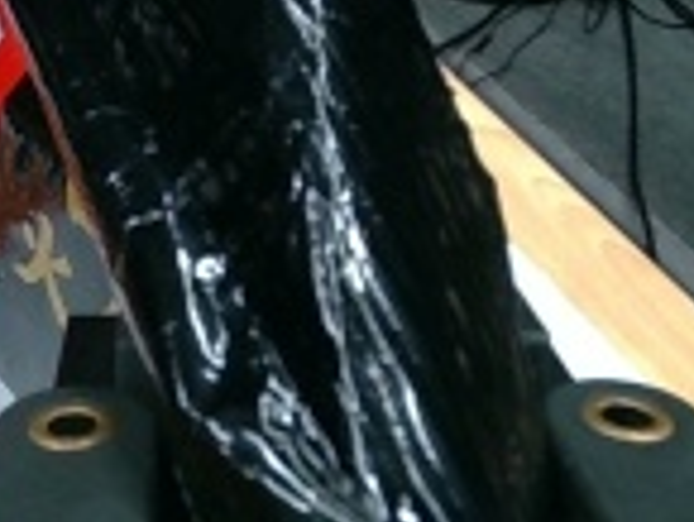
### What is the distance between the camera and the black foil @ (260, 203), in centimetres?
Roughly 7.3 cm

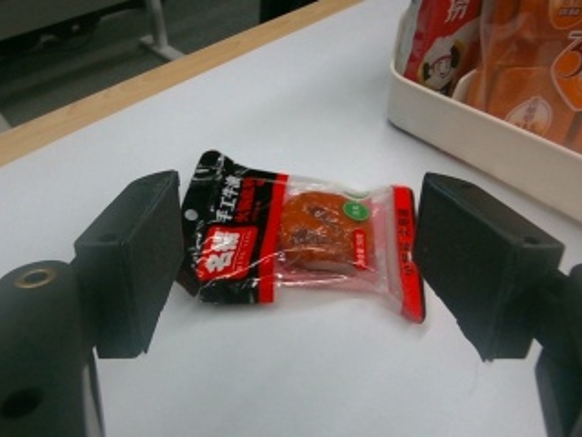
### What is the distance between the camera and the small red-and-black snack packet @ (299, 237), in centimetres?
Roughly 23.7 cm

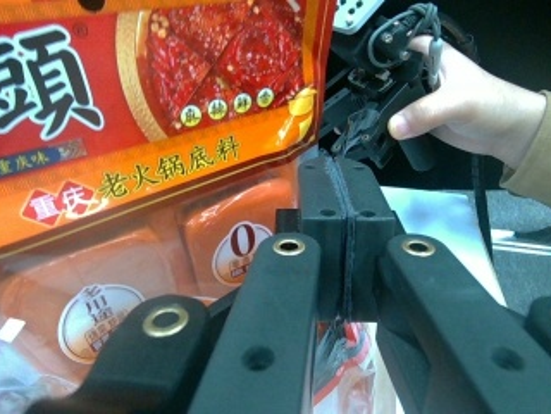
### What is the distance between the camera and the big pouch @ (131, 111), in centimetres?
Roughly 14.0 cm

